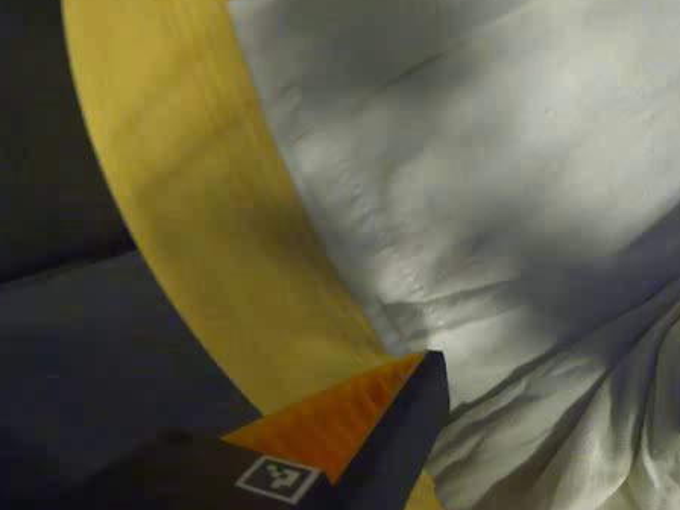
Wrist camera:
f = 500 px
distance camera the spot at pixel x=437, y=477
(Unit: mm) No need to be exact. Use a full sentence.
Measured from the camera, the spot at pixel x=437, y=477 is 187 millimetres away.
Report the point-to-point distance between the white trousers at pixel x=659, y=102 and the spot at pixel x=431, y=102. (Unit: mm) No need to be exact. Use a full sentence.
As the crow flies, the white trousers at pixel x=659, y=102 to the spot at pixel x=431, y=102 is 73 millimetres.
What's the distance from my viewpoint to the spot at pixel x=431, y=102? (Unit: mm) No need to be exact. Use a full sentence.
The image puts the spot at pixel x=431, y=102 at a depth of 144 millimetres.
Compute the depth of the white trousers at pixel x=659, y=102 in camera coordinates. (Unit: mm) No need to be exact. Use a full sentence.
Seen from the camera, the white trousers at pixel x=659, y=102 lie at a depth of 115 millimetres.
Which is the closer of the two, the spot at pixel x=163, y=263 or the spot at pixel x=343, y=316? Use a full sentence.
Out of the spot at pixel x=163, y=263 and the spot at pixel x=343, y=316, closest to the camera is the spot at pixel x=343, y=316.
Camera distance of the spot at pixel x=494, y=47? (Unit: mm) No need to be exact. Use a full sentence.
The camera is separated from the spot at pixel x=494, y=47 by 131 millimetres.
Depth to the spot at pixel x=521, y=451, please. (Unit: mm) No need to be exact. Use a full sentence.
The range from the camera to the spot at pixel x=521, y=451 is 167 millimetres.
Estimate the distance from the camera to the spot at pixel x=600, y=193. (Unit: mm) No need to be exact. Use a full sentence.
From the viewpoint of this photo, the spot at pixel x=600, y=193 is 130 millimetres away.
